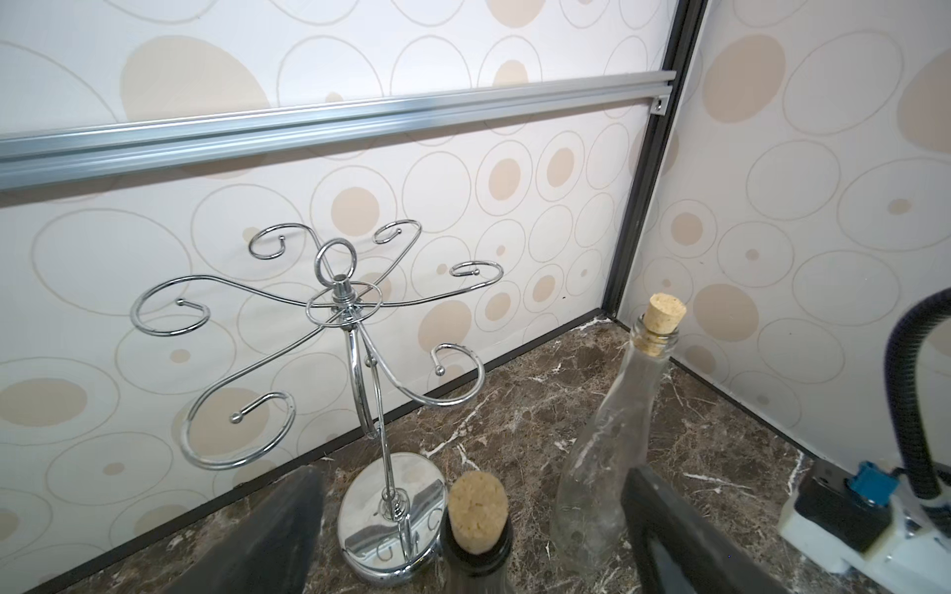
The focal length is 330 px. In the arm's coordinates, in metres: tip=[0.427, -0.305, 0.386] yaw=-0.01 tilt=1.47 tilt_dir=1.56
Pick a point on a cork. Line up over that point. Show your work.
Cork: pixel (477, 507)
Spot straight below the gripper: (473, 550)
Gap right in the image ≈ 0.002 m
Gap up in the image ≈ 0.010 m
Image right, in the arm's axes = (cos(yaw), sin(yaw)) = (cos(-0.01), sin(-0.01)) = (1.000, -0.010)
Image up, in the arm's axes = (-sin(yaw), cos(yaw)) = (0.010, 1.000)
Move = gap right × image right + gap up × image up = 0.002 × (1.000, -0.010) + 0.010 × (0.010, 1.000) = (0.002, 0.010) m
New position = tip + move = (0.427, -0.305) + (0.002, 0.010) = (0.429, -0.295) m
Distance to move = √(0.002² + 0.010²) = 0.010 m
Lined up before the move (within 0.02 m)? 0.010 < 0.02, so yes
